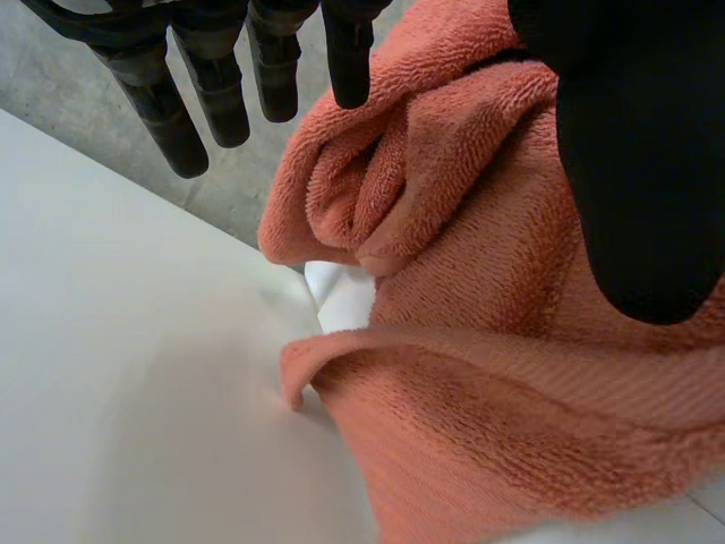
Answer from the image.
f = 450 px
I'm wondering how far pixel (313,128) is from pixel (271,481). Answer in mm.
159 mm.
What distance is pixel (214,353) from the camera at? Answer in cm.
22.4 cm.
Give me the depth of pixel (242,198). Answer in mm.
485 mm.
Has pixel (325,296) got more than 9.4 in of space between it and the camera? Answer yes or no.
Yes.
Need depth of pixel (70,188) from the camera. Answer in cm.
31.2 cm.
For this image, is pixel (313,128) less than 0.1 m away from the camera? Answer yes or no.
No.
